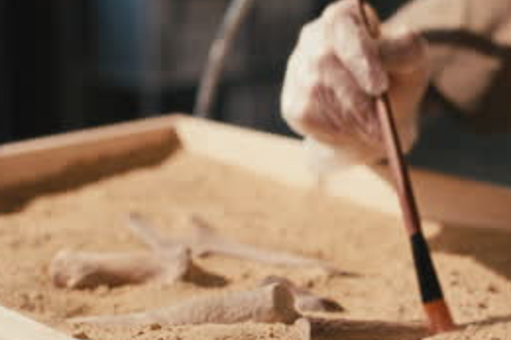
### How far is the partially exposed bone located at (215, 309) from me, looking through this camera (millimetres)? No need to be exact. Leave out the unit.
1073

